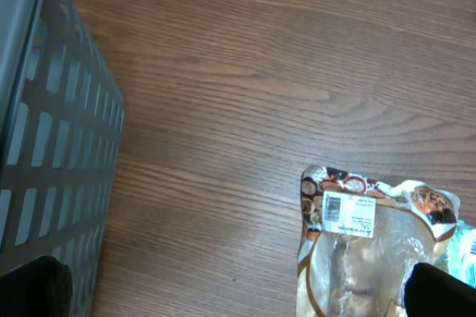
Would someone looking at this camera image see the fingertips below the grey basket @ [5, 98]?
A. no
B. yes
B

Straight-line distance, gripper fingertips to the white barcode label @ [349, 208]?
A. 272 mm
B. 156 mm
A

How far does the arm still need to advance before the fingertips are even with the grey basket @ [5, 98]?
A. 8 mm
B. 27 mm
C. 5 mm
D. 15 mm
B

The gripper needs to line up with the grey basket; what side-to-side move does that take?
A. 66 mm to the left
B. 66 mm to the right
A

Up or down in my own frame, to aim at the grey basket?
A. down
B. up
B

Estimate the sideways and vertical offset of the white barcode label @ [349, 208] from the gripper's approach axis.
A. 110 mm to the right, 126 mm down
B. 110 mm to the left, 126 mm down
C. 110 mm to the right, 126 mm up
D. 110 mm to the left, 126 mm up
A

